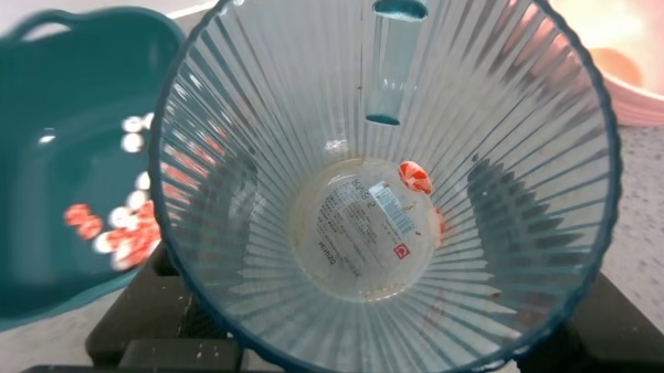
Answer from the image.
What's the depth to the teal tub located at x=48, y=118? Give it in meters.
about 0.301 meters
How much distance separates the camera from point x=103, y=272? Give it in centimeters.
about 26.5 centimeters
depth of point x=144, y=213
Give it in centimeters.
about 27.4 centimeters
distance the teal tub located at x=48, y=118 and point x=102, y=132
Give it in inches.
about 1.7 inches
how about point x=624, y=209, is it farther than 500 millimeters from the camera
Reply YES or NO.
NO
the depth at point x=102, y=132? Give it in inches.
about 12.2 inches
